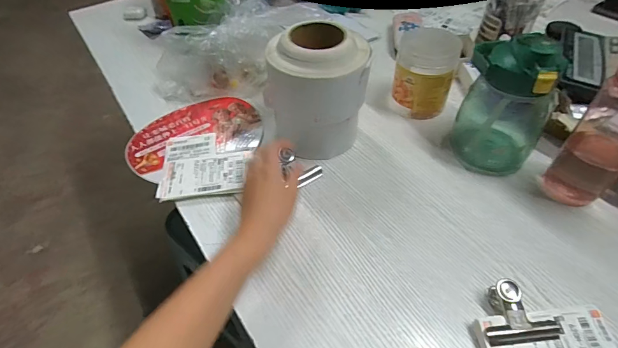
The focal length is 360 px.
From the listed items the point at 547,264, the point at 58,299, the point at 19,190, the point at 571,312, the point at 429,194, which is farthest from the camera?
the point at 19,190

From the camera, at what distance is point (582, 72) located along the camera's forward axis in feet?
1.757

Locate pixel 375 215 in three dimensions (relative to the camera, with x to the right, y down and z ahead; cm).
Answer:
(9.2, 5.7, 50.2)

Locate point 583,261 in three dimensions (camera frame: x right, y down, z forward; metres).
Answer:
(0.338, 0.107, 0.447)

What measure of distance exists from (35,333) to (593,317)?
1.338m

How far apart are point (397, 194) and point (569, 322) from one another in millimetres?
240

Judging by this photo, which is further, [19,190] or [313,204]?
[19,190]

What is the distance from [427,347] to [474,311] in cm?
7.2

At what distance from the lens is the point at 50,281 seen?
1.214 m

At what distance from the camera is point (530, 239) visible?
46.6 cm

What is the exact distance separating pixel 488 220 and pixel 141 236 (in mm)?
1269

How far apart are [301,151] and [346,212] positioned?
0.371 ft

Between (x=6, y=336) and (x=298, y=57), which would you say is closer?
(x=298, y=57)

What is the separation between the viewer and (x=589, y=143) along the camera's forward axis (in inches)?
19.23

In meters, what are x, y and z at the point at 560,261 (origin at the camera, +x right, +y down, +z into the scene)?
(0.312, 0.108, 0.448)

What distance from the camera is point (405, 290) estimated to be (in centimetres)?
43.1

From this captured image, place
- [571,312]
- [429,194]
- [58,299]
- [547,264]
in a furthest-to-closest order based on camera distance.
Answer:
[58,299]
[429,194]
[547,264]
[571,312]

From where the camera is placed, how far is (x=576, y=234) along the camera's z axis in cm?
46.9

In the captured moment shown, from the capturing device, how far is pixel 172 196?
1.737ft

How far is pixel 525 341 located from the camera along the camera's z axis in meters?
0.374

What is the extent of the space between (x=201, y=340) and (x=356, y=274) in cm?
19.9

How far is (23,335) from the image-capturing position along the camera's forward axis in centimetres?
112.0

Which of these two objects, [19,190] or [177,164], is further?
[19,190]
